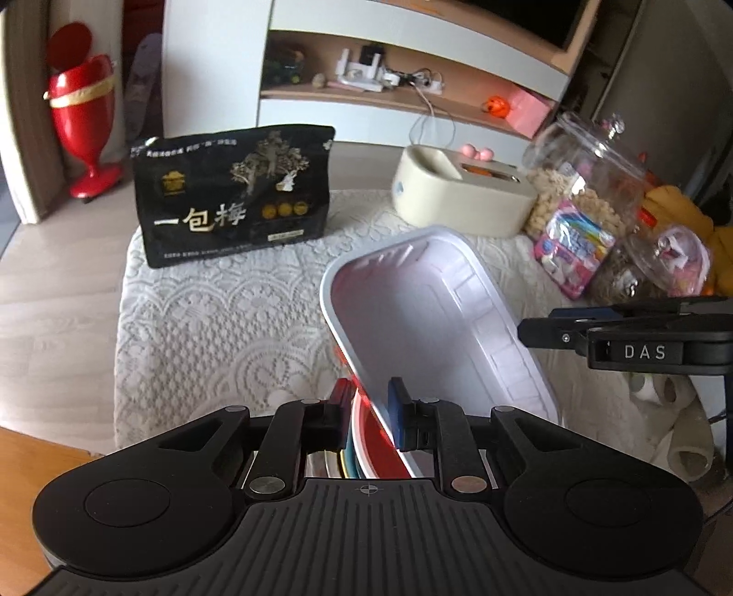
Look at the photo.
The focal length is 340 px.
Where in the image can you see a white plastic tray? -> x=431, y=317
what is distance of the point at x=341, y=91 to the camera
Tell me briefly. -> That's 58.3 inches.
